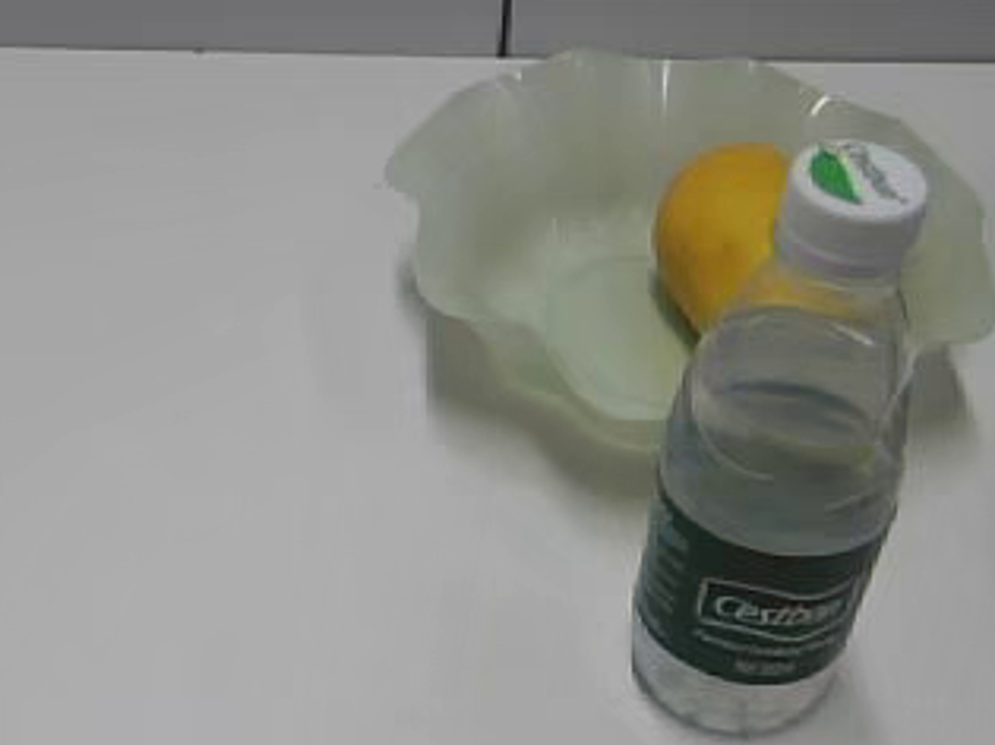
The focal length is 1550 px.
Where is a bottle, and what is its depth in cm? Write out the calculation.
Position in the image: (781, 465)
Opposite edges: (671, 415), (901, 457)
Apparent size = sqrt((901 - 671)^2 + (457 - 415)^2) = 234 px
Real size: about 5.7 cm
Depth = focal length * real size / apparent size = 1550 * 5.7 / 234 = 37.8 cm
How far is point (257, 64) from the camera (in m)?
0.678
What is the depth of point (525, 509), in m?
0.504
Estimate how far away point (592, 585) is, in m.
0.484
